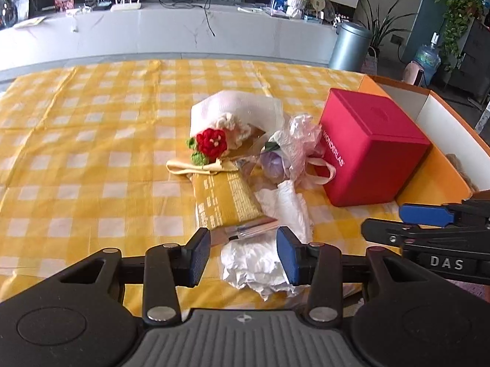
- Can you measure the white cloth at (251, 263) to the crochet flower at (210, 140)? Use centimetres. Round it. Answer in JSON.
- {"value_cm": 14}
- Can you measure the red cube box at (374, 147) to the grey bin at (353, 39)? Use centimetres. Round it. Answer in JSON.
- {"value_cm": 171}
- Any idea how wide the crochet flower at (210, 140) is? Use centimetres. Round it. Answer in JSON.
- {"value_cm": 4}
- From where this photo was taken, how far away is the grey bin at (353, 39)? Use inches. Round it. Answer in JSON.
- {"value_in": 64}
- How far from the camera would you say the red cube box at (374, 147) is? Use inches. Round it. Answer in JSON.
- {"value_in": 11}
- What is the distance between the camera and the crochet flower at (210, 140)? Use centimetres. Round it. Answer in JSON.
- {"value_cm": 30}
